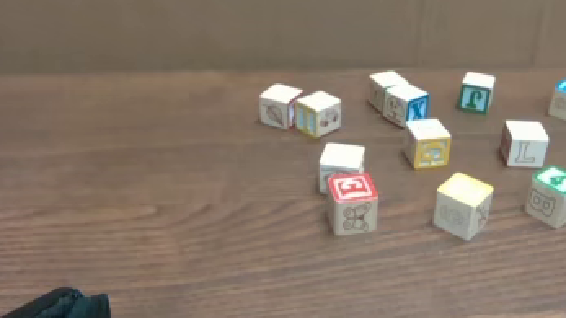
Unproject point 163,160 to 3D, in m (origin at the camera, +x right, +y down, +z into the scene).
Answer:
(-0.098, 0.001, 0.462)

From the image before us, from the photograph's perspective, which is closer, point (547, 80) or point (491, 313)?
point (491, 313)

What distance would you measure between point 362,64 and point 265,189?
26.9cm

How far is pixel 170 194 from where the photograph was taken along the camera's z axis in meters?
0.42

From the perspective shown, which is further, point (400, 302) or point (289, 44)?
point (289, 44)

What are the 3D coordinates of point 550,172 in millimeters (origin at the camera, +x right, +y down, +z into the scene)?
(198, 10, 373)

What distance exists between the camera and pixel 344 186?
1.205ft

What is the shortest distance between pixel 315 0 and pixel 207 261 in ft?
1.14

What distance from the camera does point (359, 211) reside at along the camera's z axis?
36.1 centimetres

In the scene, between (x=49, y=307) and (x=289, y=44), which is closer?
(x=49, y=307)

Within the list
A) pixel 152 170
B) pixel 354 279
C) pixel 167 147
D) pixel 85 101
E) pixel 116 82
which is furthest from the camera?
pixel 116 82

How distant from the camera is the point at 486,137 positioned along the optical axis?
47.6 centimetres

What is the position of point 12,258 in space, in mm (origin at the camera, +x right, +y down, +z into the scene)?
(-173, 64, 368)

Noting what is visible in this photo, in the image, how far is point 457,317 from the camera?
30.7 centimetres

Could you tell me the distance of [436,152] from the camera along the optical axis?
1.411 feet

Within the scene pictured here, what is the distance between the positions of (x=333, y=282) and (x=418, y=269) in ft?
0.18

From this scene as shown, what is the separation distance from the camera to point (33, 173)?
1.481ft

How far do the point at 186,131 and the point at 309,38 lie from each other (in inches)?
7.72

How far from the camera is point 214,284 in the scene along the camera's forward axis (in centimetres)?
33.8

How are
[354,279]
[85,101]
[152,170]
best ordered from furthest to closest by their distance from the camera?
1. [85,101]
2. [152,170]
3. [354,279]

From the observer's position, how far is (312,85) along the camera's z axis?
58.5 cm

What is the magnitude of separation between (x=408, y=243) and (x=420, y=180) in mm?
80

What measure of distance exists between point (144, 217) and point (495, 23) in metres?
0.45
